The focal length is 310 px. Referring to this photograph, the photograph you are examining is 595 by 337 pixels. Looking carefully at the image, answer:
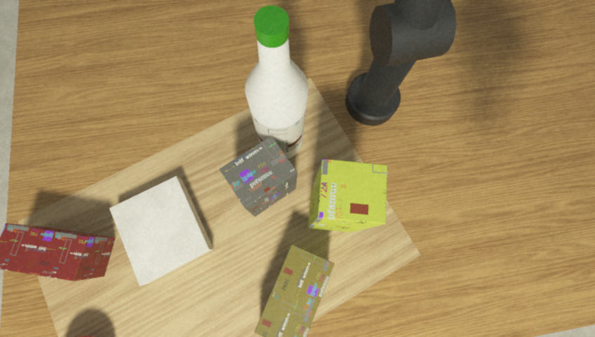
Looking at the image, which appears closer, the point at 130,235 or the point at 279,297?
the point at 279,297

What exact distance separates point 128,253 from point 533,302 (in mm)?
640

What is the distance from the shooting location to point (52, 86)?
1.875ft

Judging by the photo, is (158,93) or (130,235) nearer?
(130,235)

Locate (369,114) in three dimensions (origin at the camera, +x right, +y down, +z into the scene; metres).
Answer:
(0.123, -0.093, 0.535)

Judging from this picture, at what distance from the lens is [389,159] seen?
553 mm

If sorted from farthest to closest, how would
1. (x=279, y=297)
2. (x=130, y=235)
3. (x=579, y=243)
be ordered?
(x=579, y=243), (x=130, y=235), (x=279, y=297)

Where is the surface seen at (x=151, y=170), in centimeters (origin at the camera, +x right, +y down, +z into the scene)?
(-25.1, 0.3, 53.7)

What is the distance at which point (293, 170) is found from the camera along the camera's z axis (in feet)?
1.36

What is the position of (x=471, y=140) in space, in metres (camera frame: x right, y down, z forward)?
(0.313, -0.050, 0.565)

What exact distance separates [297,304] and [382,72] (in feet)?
1.12

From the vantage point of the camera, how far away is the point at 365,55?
602mm

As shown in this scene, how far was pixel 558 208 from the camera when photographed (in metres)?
0.54

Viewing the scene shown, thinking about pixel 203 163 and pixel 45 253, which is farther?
pixel 203 163

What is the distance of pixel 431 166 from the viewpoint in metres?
0.55

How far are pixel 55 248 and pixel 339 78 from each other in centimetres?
52.4

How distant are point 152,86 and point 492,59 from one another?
0.65 metres

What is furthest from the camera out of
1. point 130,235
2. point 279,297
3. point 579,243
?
point 579,243

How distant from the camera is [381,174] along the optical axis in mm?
344

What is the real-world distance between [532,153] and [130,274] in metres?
0.72

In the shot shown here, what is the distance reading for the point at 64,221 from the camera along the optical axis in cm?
51.3

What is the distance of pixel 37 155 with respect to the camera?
21.24 inches

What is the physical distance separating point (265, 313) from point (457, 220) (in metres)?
0.35
